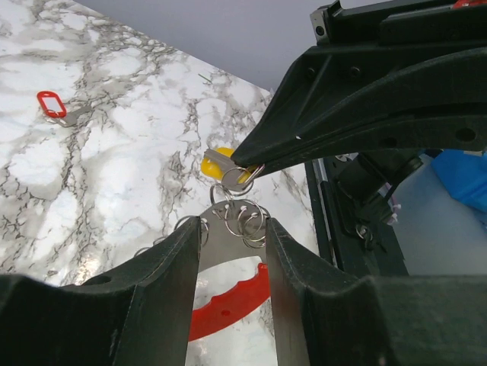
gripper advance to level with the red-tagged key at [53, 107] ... 8.4in.
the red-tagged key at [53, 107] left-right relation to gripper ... Left.
